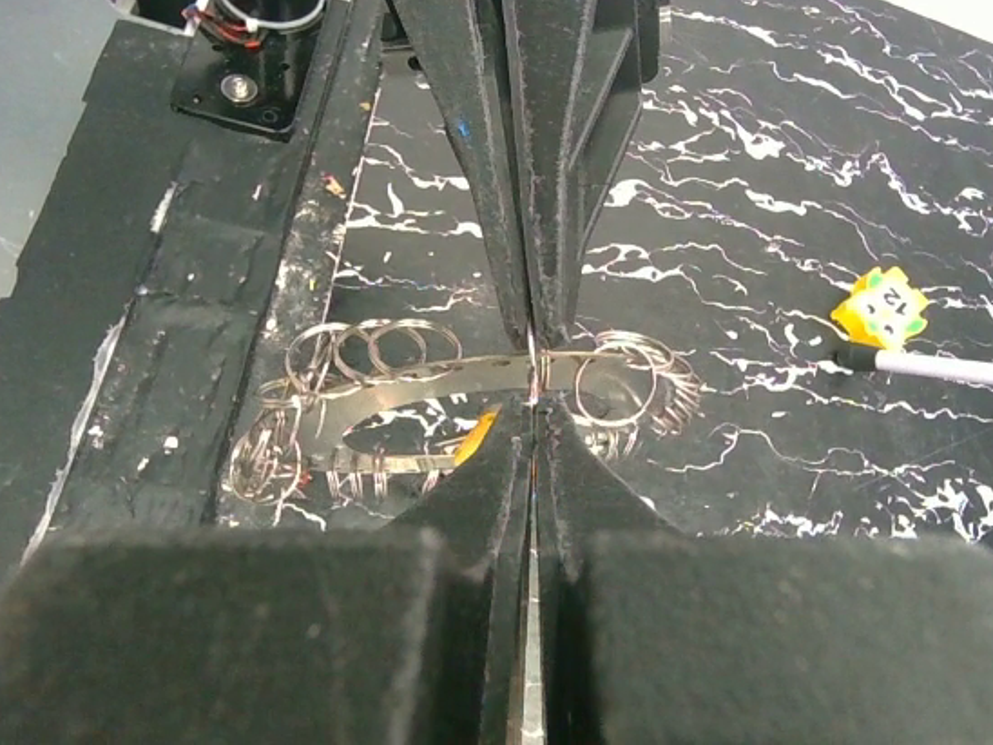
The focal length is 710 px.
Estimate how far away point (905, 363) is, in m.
0.460
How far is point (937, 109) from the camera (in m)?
0.656
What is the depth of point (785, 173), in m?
0.555
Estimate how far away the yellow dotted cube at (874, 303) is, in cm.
49.5
